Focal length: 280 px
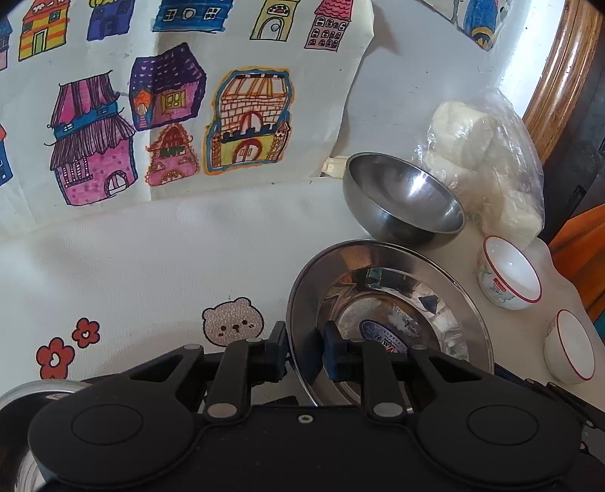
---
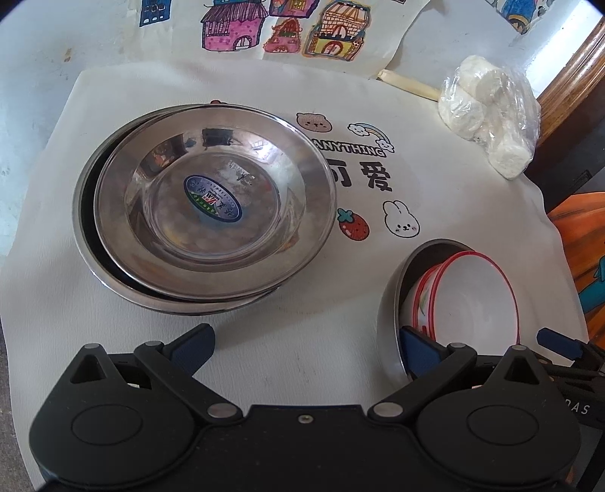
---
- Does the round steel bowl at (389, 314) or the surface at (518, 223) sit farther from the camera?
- The surface at (518, 223) is farther.
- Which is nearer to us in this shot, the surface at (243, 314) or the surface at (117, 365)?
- Pretty sure it's the surface at (117, 365).
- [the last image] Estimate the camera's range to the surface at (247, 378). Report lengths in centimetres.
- Around 15.0 cm.
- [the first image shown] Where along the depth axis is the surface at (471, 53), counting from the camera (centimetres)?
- Looks like 27.0 cm.
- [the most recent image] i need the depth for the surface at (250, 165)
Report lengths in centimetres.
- The surface at (250, 165) sits about 20.0 cm away.
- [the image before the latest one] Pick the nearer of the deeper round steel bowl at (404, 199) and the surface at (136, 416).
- The surface at (136, 416) is the nearer one.
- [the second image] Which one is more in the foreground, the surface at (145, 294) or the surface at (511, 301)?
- Looks like the surface at (145, 294).
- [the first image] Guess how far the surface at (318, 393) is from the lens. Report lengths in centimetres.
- It's roughly 12.5 cm from the lens.
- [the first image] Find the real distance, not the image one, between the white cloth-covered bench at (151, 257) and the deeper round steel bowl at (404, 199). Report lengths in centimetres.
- Close to 24.1 cm.
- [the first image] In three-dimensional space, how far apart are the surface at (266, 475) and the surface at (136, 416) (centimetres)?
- ~3.4 cm
